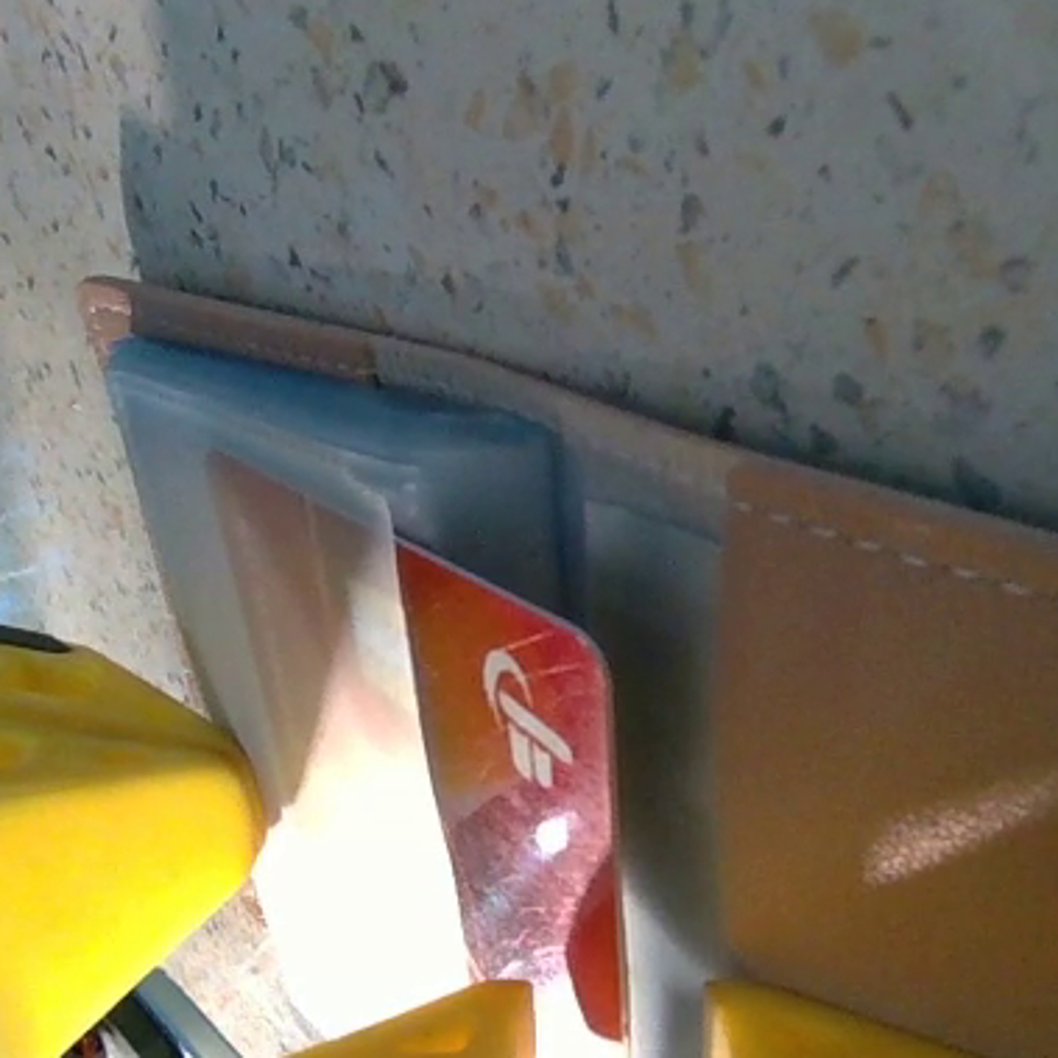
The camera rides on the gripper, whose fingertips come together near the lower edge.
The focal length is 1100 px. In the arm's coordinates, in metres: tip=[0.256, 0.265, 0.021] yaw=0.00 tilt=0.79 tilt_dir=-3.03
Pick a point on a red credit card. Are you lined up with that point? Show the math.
Red credit card: pixel (534, 788)
Going straight down, the gripper lands at: (617, 1034)
Gap right in the image ≈ -0.007 m
Gap up in the image ≈ 0.023 m
Image right, in the arm's axes = (cos(yaw), sin(yaw)) = (cos(0.00), sin(0.00)) = (1.000, 0.000)
Image up, in the arm's axes = (-sin(yaw), cos(yaw)) = (0.000, 1.000)
Move = gap right × image right + gap up × image up = -0.007 × (1.000, 0.000) + 0.023 × (0.000, 1.000) = (-0.007, 0.023) m
Target = tip + move = (0.256, 0.265) + (-0.007, 0.023) = (0.249, 0.288) m
Distance to move = √((-0.007)² + 0.023²) = 0.024 m
Lined up (within 0.02 m)? 0.024 ≥ 0.02, so no
